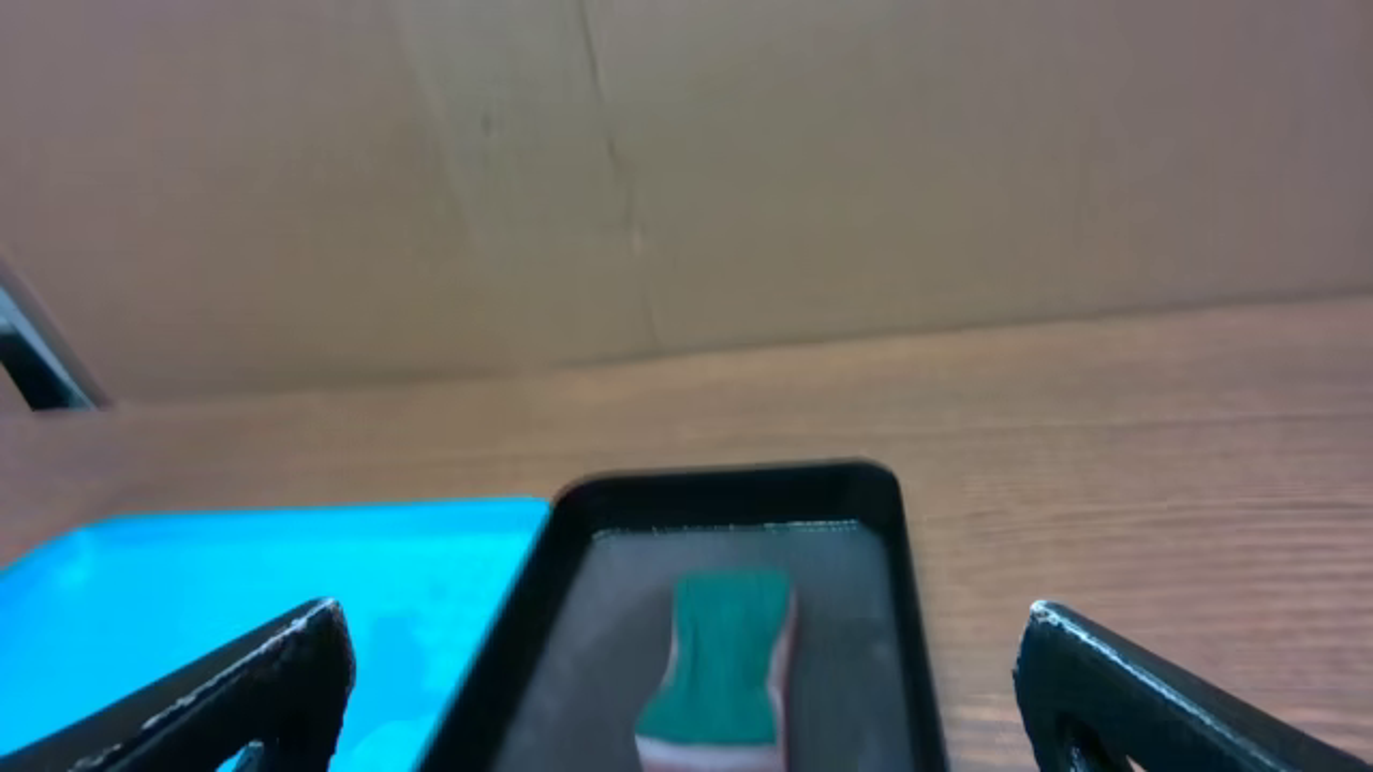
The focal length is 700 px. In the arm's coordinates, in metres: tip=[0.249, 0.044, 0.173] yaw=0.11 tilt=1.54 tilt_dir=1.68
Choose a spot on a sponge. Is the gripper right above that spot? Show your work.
Sponge: at (713, 719)
Going straight down, the gripper lands: below the image
Offset right in the image: about -0.016 m
Offset up in the image: about 0.111 m
Image right, in the arm's axes = (cos(yaw), sin(yaw)) = (cos(0.11), sin(0.11)) = (0.994, 0.110)
Image up, in the arm's axes = (-sin(yaw), cos(yaw)) = (-0.110, 0.994)
Move = offset right * image right + offset up * image up = -0.016 * (0.994, 0.110) + 0.111 * (-0.110, 0.994) = (-0.028, 0.109) m
Target = tip + move = (0.249, 0.044) + (-0.028, 0.109) = (0.221, 0.153) m
Distance to move = sqrt((-0.028)^2 + 0.109^2) = 0.113 m
Lined up (within 0.02 m)? 0.113 >= 0.02, so no
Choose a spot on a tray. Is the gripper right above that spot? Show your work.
Tray: at (565, 674)
Going straight down, the gripper lands: below the image
Offset right in the image: about -0.088 m
Offset up in the image: about 0.165 m
Image right, in the arm's axes = (cos(yaw), sin(yaw)) = (cos(0.11), sin(0.11)) = (0.994, 0.110)
Image up, in the arm's axes = (-sin(yaw), cos(yaw)) = (-0.110, 0.994)
Move = offset right * image right + offset up * image up = -0.088 * (0.994, 0.110) + 0.165 * (-0.110, 0.994) = (-0.106, 0.154) m
Target = tip + move = (0.249, 0.044) + (-0.106, 0.154) = (0.143, 0.198) m
Distance to move = sqrt((-0.106)^2 + 0.154^2) = 0.187 m
Lined up (within 0.02 m)? 0.187 >= 0.02, so no
